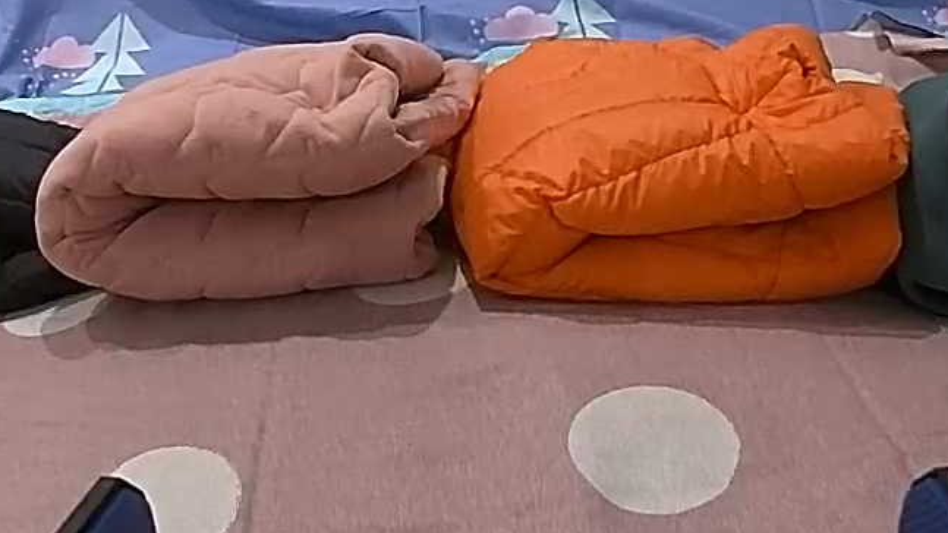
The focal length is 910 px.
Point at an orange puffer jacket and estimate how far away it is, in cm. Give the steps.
Pixel: (616, 167)
Endpoints: (453, 173), (906, 160)
Span in pixels = √((906 - 453)² + (173 - 160)²) = 453 px
Physical span ≈ 23.7 cm
Depth = focal length · physical span / span in pixels = 910 · 23.7 / 453 = 47.6 cm
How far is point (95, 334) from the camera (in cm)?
44.1
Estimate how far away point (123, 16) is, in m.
1.09
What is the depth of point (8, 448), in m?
0.36
